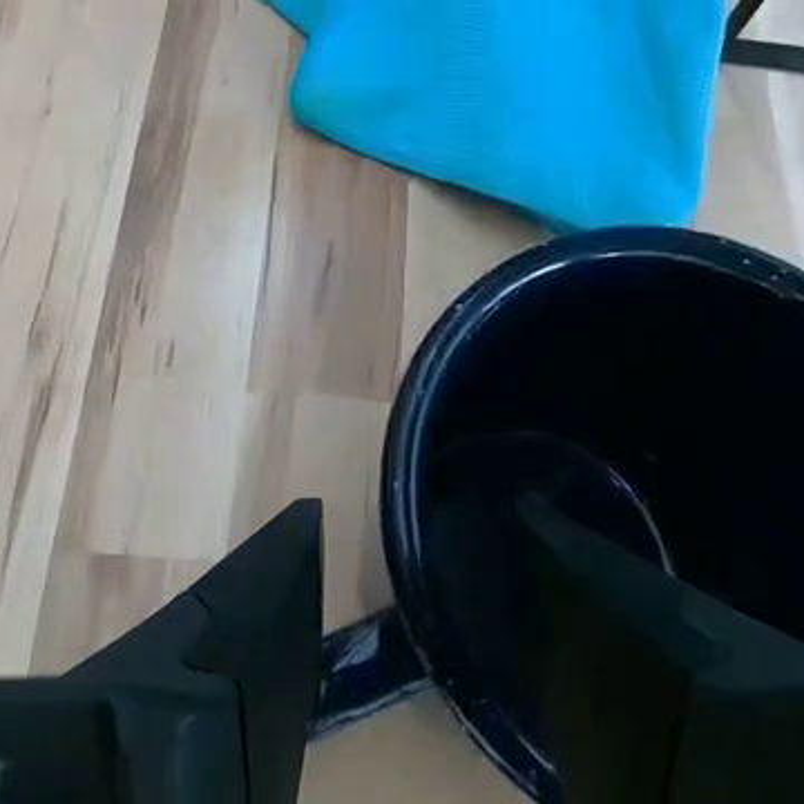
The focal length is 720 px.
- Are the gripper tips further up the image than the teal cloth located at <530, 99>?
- no
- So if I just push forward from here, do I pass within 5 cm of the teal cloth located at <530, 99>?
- no
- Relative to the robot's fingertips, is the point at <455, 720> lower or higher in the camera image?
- lower
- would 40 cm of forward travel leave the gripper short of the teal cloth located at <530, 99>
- no
